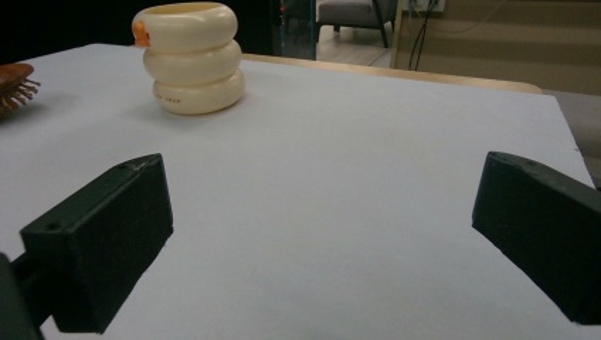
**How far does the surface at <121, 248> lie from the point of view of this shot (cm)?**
approximately 6.8 centimeters

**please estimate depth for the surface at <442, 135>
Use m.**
approximately 0.279 meters

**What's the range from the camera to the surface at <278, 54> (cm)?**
approximately 163.8 centimeters

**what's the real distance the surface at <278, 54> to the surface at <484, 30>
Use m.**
approximately 0.956 meters

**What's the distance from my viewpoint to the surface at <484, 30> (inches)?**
approximately 50.5 inches

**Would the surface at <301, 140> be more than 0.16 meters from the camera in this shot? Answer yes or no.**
yes

